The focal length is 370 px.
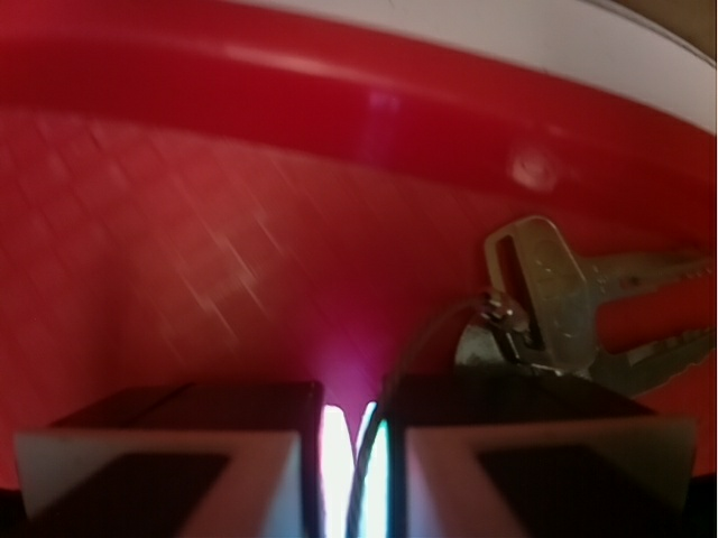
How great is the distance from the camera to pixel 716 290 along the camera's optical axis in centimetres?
8.8

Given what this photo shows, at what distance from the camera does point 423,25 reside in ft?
0.272

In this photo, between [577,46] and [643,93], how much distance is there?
2.3 centimetres

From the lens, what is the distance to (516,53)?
0.086 m

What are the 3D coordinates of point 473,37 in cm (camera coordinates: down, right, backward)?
(-5.7, 3.2, -8.5)

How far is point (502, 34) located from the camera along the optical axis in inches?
3.36

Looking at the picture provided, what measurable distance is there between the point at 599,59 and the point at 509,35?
26mm

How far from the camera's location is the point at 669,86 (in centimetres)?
9.1

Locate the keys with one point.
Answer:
(539, 297)

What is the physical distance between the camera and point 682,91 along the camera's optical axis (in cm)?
9.1

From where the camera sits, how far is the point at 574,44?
8.8 centimetres

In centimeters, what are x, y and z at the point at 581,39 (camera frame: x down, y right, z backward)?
(-6.0, 6.2, -8.8)

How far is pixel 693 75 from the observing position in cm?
9.2
